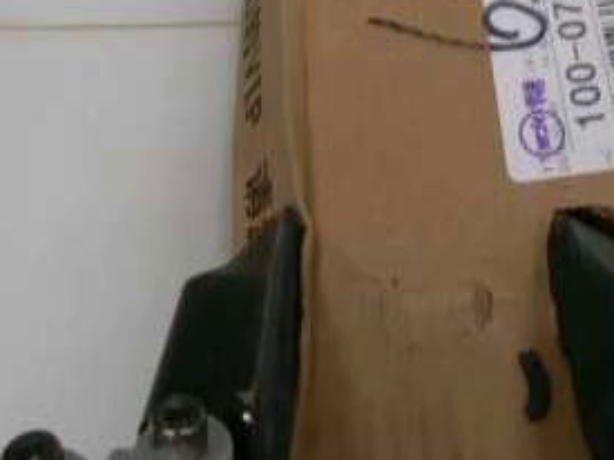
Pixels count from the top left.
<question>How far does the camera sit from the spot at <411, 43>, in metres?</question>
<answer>Approximately 0.174 metres.</answer>
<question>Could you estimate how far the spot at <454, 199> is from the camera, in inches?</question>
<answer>I'd say 6.3 inches.</answer>
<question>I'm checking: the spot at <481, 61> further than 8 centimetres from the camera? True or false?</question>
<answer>true</answer>
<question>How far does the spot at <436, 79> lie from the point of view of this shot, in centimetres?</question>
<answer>It's roughly 16.9 centimetres from the lens.</answer>
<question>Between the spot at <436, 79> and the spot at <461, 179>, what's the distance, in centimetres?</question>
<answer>It comes to 2.0 centimetres.</answer>
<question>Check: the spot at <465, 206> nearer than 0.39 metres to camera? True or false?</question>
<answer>true</answer>
